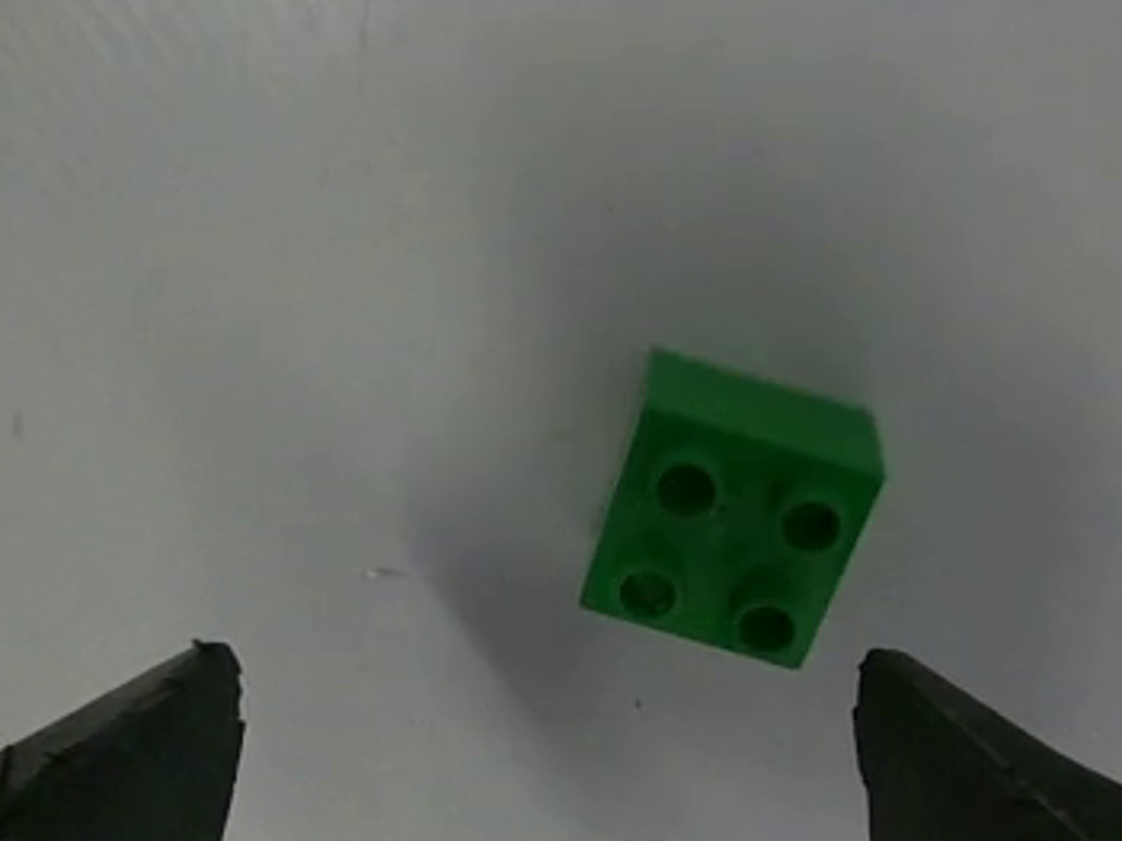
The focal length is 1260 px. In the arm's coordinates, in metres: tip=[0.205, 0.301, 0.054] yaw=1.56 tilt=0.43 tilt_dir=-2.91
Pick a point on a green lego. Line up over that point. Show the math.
Green lego: pixel (736, 506)
Going straight down, the gripper lands at: (585, 523)
Error right in the image ~ 0.022 m
Error up in the image ~ 0.012 m
Image right, in the arm's axes = (cos(yaw), sin(yaw)) = (cos(1.56), sin(1.56)) = (0.011, 1.000)
Image up, in the arm's axes = (-sin(yaw), cos(yaw)) = (-1.000, 0.011)
Move = error right * image right + error up * image up = 0.022 * (0.011, 1.000) + 0.012 * (-1.000, 0.011) = (-0.012, 0.022) m
New position = tip + move = (0.205, 0.301) + (-0.012, 0.022) = (0.193, 0.323) m
Distance to move = sqrt((-0.012)**2 + 0.022**2) = 0.025 m
Lined up before moving (within 0.02 m)? 0.025 >= 0.02, so no
